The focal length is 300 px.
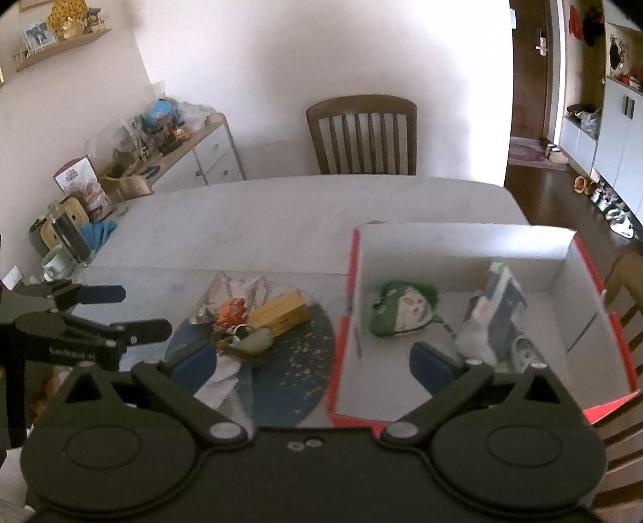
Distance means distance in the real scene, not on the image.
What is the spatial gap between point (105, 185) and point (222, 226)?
617 mm

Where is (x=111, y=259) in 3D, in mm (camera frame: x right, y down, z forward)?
(-490, -59, 595)

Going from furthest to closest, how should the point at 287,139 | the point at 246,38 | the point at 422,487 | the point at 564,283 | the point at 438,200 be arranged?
the point at 287,139 > the point at 246,38 > the point at 438,200 > the point at 564,283 > the point at 422,487

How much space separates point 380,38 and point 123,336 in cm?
119.4

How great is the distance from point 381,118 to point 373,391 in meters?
1.084

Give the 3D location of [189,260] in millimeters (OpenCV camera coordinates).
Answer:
(-234, -44, 519)

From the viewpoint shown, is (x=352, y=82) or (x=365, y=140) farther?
(x=365, y=140)

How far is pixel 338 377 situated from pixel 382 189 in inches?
16.99

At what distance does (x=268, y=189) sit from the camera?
2.077 ft

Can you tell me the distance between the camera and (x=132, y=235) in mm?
645

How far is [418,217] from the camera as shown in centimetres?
47.3

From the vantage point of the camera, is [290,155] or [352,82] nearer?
[352,82]

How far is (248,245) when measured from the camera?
51.0cm

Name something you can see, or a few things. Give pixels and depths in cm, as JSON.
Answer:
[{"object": "wooden chair", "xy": [362, 133], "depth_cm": 111.4}, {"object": "tissue pack", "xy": [498, 306], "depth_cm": 27.5}, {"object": "yellow box", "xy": [281, 312], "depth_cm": 35.3}, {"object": "orange toy", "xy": [231, 310], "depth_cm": 37.5}, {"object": "dark tumbler", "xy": [66, 241], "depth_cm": 55.1}, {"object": "dark blue round mat", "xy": [306, 354], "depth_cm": 34.4}]

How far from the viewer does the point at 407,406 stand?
27.7cm

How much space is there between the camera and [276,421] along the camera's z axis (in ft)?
0.964

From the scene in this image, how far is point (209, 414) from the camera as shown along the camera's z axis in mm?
63

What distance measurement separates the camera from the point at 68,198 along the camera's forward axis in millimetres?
649
